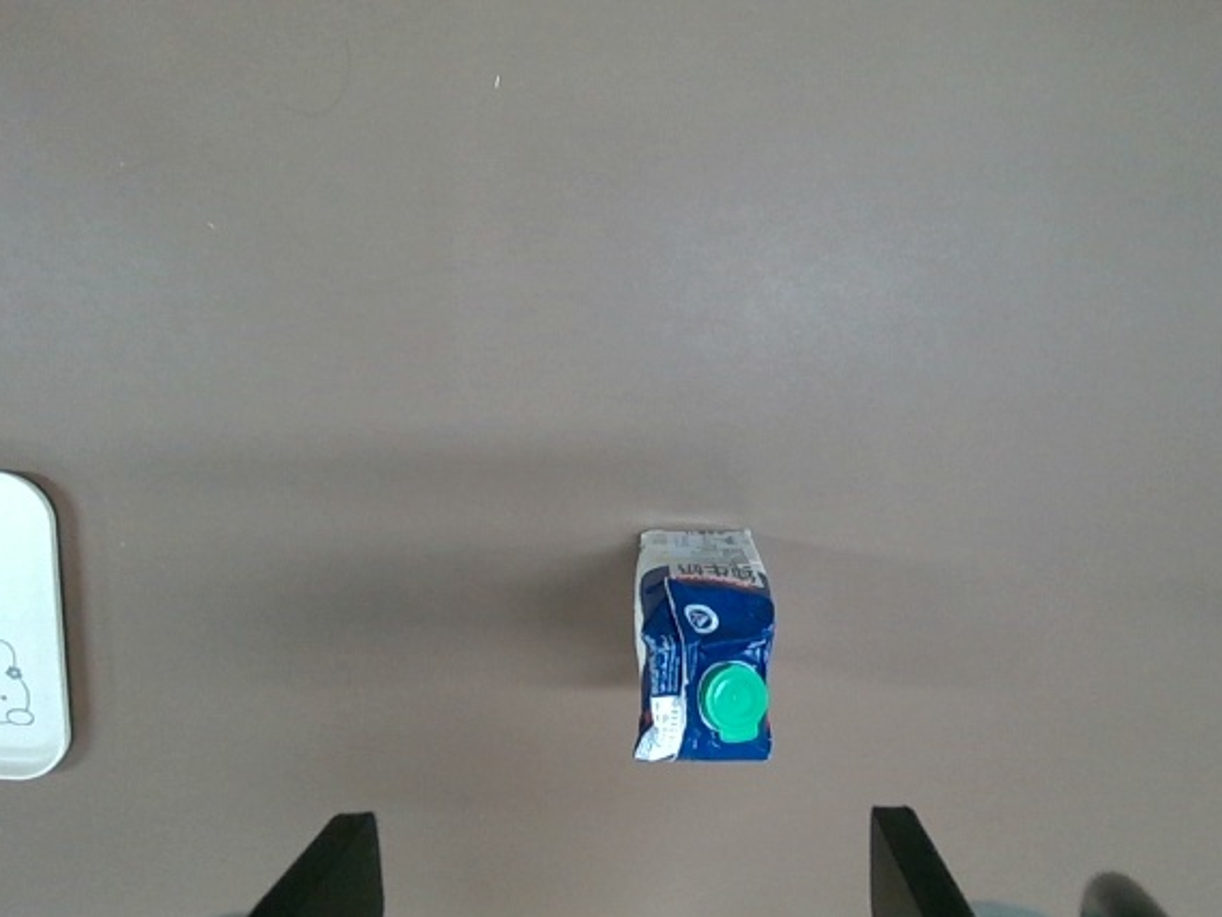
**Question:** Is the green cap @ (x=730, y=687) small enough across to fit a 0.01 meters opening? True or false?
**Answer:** false

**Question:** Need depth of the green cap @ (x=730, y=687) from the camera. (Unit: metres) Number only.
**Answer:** 0.385

